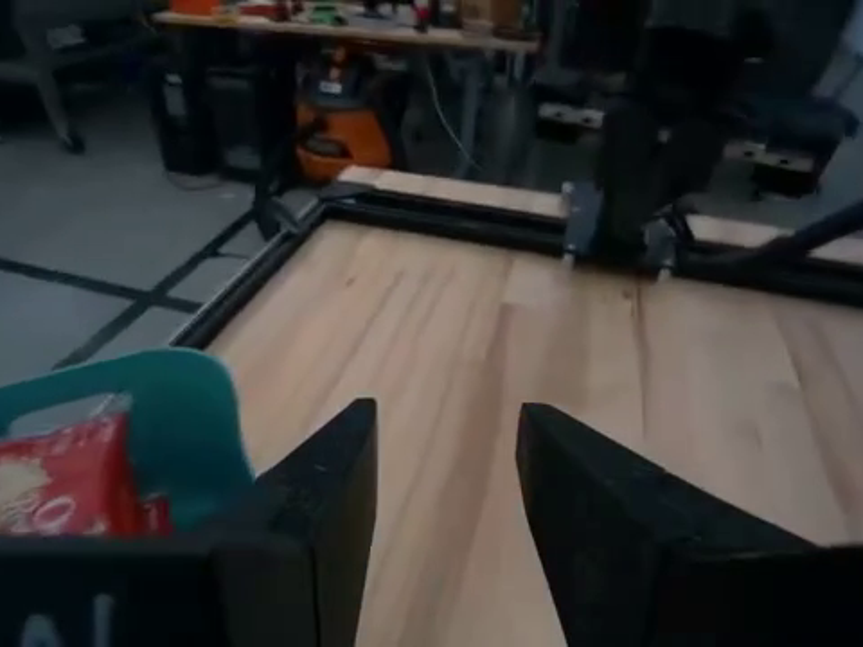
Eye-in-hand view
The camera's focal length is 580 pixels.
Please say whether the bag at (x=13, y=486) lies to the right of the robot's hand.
No

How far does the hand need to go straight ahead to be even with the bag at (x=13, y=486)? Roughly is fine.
About 123 millimeters

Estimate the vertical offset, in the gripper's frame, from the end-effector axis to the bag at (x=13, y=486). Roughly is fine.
Down: 100 millimeters

